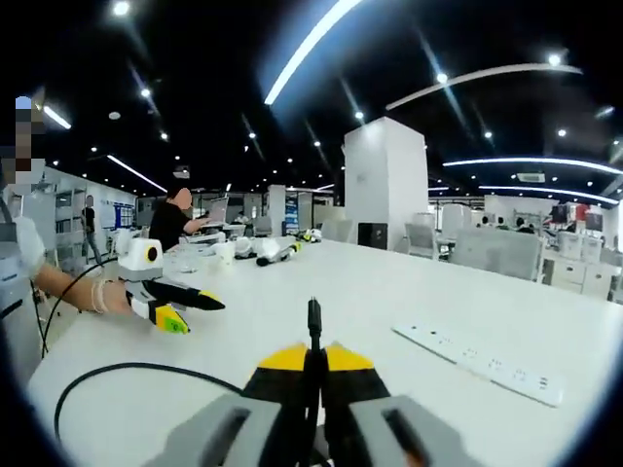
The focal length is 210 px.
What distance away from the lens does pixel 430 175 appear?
5.017m

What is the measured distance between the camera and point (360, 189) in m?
3.145

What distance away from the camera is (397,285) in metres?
0.504

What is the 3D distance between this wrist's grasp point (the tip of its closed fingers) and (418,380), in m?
0.141

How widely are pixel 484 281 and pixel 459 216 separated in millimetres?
1774

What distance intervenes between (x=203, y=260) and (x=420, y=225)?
2276mm

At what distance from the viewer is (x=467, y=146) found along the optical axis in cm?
320.3

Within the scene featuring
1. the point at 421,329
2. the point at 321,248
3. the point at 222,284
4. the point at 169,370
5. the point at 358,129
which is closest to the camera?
the point at 169,370

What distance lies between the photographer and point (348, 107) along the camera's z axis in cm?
282.7

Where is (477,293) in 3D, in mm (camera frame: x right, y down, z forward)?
(422, 118, 398)

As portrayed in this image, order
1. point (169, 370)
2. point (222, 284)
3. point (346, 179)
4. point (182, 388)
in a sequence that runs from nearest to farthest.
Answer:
point (182, 388) < point (169, 370) < point (222, 284) < point (346, 179)

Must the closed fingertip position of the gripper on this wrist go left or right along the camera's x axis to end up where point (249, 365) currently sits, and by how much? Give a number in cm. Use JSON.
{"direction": "left", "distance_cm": 8.7}

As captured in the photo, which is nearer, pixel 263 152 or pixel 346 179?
pixel 346 179

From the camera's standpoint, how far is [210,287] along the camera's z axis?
1.511ft

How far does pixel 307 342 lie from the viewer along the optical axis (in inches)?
10.30

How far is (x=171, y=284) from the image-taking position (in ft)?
0.876

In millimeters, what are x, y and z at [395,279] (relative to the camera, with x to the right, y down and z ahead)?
(237, 93, 562)

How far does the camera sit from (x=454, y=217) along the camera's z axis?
6.273 feet

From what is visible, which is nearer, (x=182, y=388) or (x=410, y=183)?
(x=182, y=388)

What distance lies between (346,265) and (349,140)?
3190mm

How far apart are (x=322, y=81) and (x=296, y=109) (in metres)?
0.864

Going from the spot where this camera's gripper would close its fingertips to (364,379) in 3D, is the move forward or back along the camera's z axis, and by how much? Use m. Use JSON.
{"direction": "back", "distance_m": 0.052}

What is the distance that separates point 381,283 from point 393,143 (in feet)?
9.242

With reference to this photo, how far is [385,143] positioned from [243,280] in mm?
2850

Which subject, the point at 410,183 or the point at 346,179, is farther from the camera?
the point at 346,179

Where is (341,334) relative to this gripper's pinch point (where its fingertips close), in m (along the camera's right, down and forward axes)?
(0.028, 0.072, 0.155)

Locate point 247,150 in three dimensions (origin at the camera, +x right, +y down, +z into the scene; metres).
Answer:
(-1.641, -2.409, 4.459)
